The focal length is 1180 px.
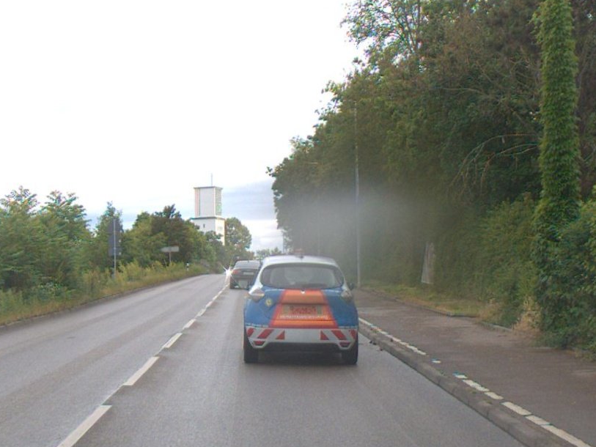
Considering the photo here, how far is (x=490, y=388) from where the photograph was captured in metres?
13.3

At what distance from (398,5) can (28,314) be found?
2290cm

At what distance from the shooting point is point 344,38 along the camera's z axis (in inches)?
1933

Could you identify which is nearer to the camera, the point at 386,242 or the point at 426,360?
the point at 426,360

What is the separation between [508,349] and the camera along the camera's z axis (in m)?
18.4

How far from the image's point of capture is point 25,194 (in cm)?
3502

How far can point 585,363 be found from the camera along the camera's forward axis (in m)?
15.7

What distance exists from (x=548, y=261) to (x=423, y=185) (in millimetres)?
23528

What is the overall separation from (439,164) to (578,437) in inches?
1164

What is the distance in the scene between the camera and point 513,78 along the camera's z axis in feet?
114

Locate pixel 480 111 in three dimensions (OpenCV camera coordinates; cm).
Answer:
(516, -304, 3373)

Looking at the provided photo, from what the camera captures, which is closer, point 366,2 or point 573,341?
point 573,341

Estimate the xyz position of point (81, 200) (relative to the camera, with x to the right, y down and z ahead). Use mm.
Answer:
(-7322, -749, 39782)

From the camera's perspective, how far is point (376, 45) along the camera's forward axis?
150 ft

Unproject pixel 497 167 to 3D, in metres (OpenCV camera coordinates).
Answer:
(5.88, -1.57, 35.15)

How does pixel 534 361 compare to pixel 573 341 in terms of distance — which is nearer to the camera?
pixel 534 361

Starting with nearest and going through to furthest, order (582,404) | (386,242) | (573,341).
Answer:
(582,404) → (573,341) → (386,242)

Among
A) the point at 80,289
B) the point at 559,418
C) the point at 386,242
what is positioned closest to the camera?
the point at 559,418

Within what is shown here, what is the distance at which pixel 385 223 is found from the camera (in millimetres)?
59607

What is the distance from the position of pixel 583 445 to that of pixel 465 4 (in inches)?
1140

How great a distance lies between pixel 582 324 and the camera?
17.9 meters

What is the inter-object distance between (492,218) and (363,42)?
17.7 m

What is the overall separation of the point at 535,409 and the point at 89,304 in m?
27.6
